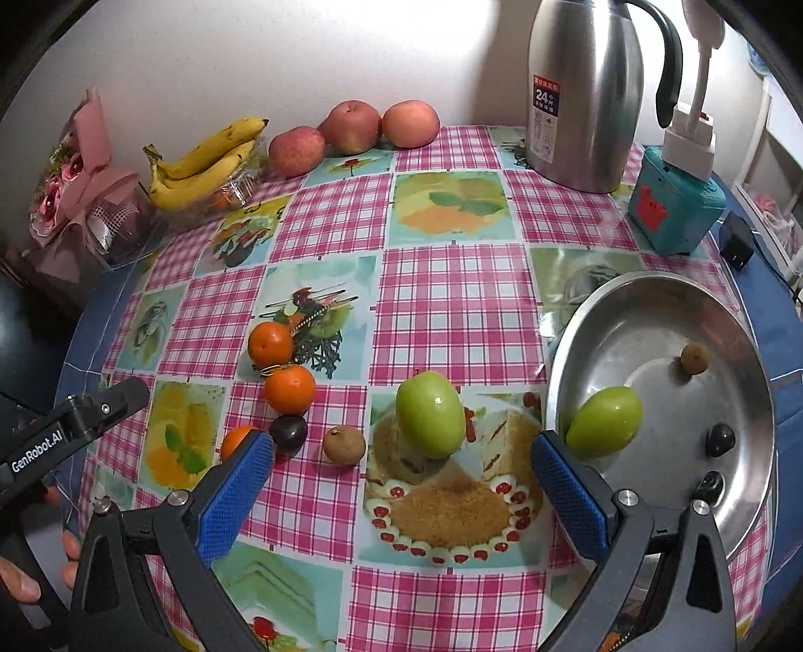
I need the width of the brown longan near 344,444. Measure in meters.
Roughly 0.027 m.
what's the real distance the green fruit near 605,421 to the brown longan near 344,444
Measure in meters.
Roughly 0.151 m.
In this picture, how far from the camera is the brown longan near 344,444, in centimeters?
Roughly 17.2 cm.
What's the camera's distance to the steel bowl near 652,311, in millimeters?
Roughly 179 mm.
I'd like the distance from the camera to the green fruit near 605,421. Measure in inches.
Roughly 5.5 in.
